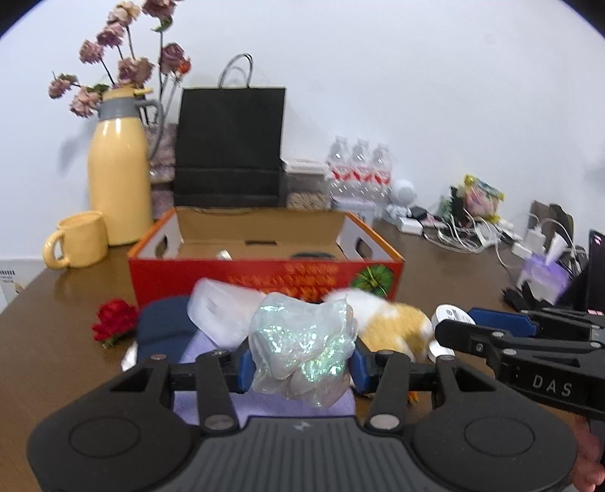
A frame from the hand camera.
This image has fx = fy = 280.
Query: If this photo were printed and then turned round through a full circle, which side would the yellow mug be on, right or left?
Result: left
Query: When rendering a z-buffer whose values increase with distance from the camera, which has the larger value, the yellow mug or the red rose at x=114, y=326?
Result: the yellow mug
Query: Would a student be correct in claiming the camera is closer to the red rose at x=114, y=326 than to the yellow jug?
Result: yes
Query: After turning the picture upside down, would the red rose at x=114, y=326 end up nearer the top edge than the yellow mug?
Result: yes
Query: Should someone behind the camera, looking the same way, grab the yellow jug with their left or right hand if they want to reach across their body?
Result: right
